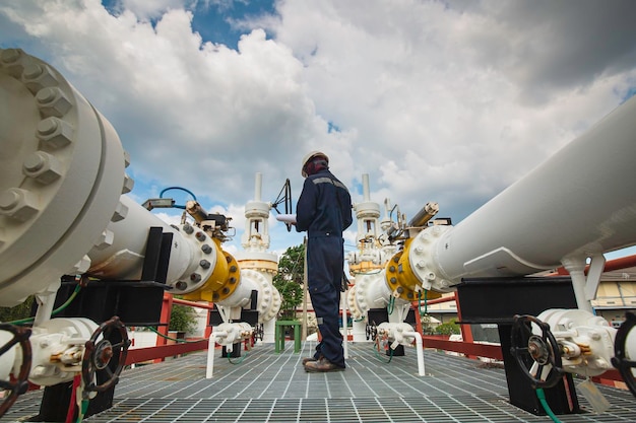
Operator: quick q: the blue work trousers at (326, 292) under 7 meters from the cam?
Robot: Yes.
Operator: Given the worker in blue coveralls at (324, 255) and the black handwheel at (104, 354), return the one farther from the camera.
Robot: The worker in blue coveralls.
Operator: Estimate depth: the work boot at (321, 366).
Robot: Approx. 2.96 meters.
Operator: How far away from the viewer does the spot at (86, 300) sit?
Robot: Approx. 2.06 meters.
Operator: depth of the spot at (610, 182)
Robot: Approx. 1.41 meters.
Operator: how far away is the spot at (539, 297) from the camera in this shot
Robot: Approx. 2.01 meters.
